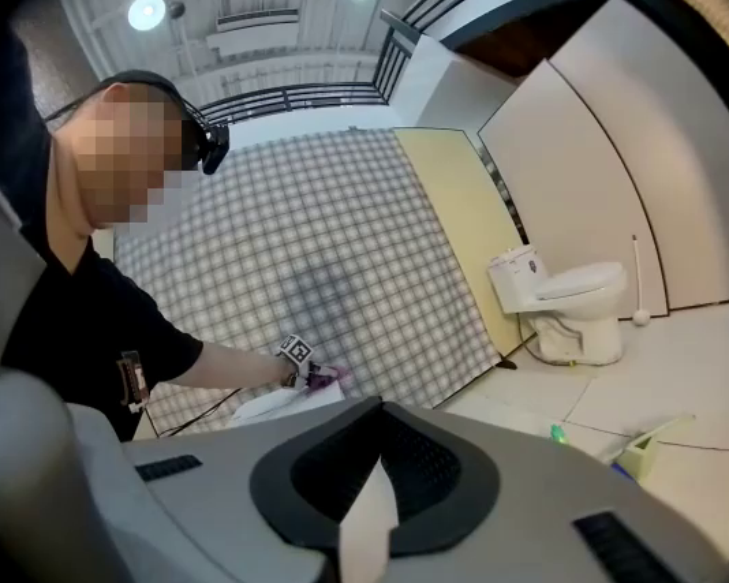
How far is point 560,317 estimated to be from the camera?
2.597ft

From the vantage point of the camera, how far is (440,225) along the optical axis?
46.00 inches

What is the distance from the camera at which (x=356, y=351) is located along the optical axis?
939 mm

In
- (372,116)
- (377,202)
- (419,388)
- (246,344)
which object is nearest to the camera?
(246,344)

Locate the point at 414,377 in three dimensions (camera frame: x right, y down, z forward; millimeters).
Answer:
(246, 434, 969)

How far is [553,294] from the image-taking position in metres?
0.742

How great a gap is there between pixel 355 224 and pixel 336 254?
19.9 centimetres

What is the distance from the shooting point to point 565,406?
54.2 centimetres

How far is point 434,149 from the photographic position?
4.275ft

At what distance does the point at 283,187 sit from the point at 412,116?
208.5cm

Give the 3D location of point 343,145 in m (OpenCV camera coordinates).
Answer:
(-0.147, -0.916, 1.153)

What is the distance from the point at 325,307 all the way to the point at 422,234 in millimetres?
675

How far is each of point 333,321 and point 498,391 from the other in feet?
3.084

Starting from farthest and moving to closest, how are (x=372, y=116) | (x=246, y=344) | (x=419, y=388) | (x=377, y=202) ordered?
(x=372, y=116) > (x=377, y=202) > (x=419, y=388) > (x=246, y=344)

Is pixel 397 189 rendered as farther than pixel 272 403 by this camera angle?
Yes

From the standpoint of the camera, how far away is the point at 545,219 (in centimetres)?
112.5

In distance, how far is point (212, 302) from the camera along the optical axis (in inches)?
33.69

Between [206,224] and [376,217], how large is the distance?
88.8 centimetres

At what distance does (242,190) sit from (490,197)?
64.50 inches

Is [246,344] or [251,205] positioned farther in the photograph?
[251,205]

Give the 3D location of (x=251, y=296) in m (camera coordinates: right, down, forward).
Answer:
(-0.514, 0.023, 0.893)

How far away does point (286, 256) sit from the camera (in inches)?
37.66

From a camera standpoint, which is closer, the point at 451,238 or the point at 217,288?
the point at 217,288
